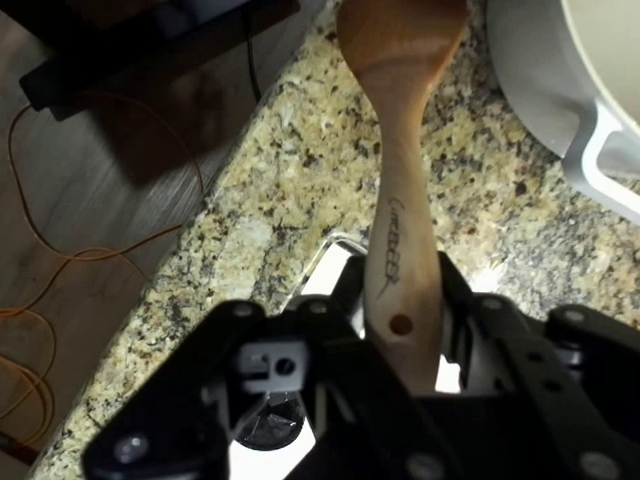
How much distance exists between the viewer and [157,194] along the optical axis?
1146mm

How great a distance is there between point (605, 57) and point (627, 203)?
14.9 cm

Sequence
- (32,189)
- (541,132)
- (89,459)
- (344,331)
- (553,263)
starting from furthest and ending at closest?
1. (32,189)
2. (553,263)
3. (541,132)
4. (344,331)
5. (89,459)

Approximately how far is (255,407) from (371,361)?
0.130ft

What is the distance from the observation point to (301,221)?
34.1 centimetres

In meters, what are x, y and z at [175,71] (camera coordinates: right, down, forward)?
(-0.340, -0.396, 1.139)

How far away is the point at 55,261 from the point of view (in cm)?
112.8

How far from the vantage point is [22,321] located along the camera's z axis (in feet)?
3.691

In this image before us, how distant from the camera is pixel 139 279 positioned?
45.22 inches

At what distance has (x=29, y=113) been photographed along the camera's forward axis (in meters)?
1.112

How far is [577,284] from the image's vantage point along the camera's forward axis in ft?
1.199

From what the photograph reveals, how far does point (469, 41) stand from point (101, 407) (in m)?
0.361

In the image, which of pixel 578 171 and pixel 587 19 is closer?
pixel 578 171

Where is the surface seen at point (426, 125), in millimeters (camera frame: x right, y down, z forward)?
(75, -81, 348)

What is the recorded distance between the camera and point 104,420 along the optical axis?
332mm

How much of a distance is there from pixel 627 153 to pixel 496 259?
0.376 ft

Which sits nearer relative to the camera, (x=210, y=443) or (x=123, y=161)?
(x=210, y=443)
